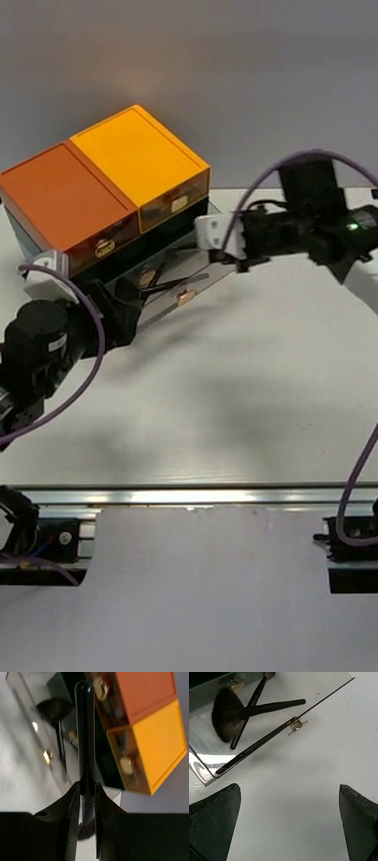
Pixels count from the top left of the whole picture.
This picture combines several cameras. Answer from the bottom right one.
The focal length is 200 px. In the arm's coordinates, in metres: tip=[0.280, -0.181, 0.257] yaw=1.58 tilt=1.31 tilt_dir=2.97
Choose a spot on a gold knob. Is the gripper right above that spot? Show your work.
Gold knob: at (296, 726)
Where the gripper would land: (214, 819)
Error right in the image ≈ 0.079 m
Error up in the image ≈ 0.137 m
Image right, in the arm's axes = (cos(yaw), sin(yaw)) = (cos(1.58), sin(1.58)) = (-0.009, 1.000)
Image up, in the arm's axes = (-sin(yaw), cos(yaw)) = (-1.000, -0.009)
Move = error right · image right + error up · image up = 0.079 · (-0.009, 1.000) + 0.137 · (-1.000, -0.009) = (-0.138, 0.078) m
Goal = tip + move = (0.280, -0.181) + (-0.138, 0.078) = (0.142, -0.103) m
Distance to move = √((-0.138)² + 0.078²) = 0.159 m
Lined up (within 0.02 m)? 0.159 ≥ 0.02, so no
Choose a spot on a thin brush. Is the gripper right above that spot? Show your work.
Thin brush: at (258, 689)
Where the gripper would land: (214, 819)
Error right in the image ≈ 0.018 m
Error up in the image ≈ 0.200 m
Image right, in the arm's axes = (cos(yaw), sin(yaw)) = (cos(1.58), sin(1.58)) = (-0.009, 1.000)
Image up, in the arm's axes = (-sin(yaw), cos(yaw)) = (-1.000, -0.009)
Move = error right · image right + error up · image up = 0.018 · (-0.009, 1.000) + 0.200 · (-1.000, -0.009) = (-0.200, 0.016) m
Goal = tip + move = (0.280, -0.181) + (-0.200, 0.016) = (0.080, -0.165) m
Distance to move = √((-0.200)² + 0.016²) = 0.201 m
Lined up (within 0.02 m)? 0.201 ≥ 0.02, so no
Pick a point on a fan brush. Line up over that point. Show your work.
Fan brush: at (227, 717)
Where the gripper would land: (214, 819)
Error right in the image ≈ -0.025 m (measured parallel to the ground, though from here the point appears right of the landing spot)
Error up in the image ≈ 0.124 m
Image right, in the arm's axes = (cos(yaw), sin(yaw)) = (cos(1.58), sin(1.58)) = (-0.009, 1.000)
Image up, in the arm's axes = (-sin(yaw), cos(yaw)) = (-1.000, -0.009)
Move = error right · image right + error up · image up = -0.025 · (-0.009, 1.000) + 0.124 · (-1.000, -0.009) = (-0.124, -0.026) m
Goal = tip + move = (0.280, -0.181) + (-0.124, -0.026) = (0.156, -0.207) m
Distance to move = √((-0.124)² + (-0.026)²) = 0.127 m
Lined up before the move (within 0.02 m)? 0.127 ≥ 0.02, so no
